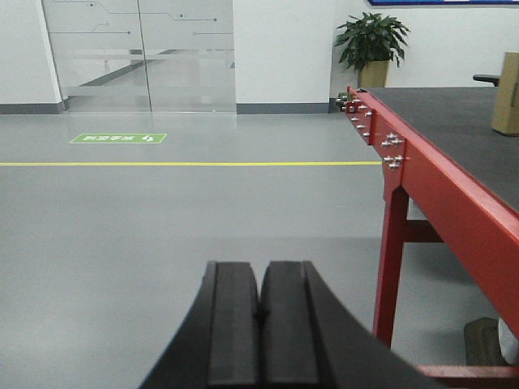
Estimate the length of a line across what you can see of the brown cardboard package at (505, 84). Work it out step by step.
Physical size ~ 16.7 cm
Endpoints: (505, 54), (505, 134)
Size in the image = 134 - 54 = 80 px
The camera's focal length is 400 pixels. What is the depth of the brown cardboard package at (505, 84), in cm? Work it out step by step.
Depth = focal length * physical size / size in the image = 400 * 16.7 / 80 = 83.5 cm
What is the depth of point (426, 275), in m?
1.656
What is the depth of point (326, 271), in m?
1.655
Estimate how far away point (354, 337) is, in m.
0.088
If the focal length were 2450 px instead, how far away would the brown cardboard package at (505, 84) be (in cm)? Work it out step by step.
Depth = focal length * physical size / size in the image = 2450 * 16.7 / 80 = 511.4 cm
